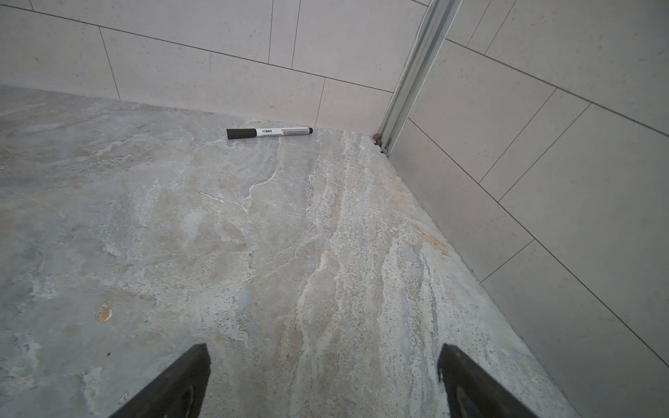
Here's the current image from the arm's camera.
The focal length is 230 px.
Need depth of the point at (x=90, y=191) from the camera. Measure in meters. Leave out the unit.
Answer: 0.221
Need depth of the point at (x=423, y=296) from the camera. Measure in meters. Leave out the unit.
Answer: 0.230
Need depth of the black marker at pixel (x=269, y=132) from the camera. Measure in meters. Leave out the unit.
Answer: 0.371
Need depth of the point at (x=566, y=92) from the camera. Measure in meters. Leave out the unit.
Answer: 0.248
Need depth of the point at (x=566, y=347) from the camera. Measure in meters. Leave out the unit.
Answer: 0.244
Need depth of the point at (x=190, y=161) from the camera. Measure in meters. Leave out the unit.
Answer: 0.287
